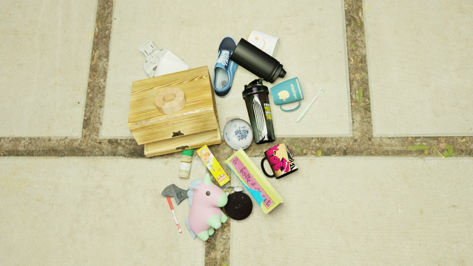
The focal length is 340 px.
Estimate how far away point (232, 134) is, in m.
1.214
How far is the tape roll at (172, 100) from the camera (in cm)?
106.0
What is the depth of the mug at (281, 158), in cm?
115.5
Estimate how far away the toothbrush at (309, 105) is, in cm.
121.4
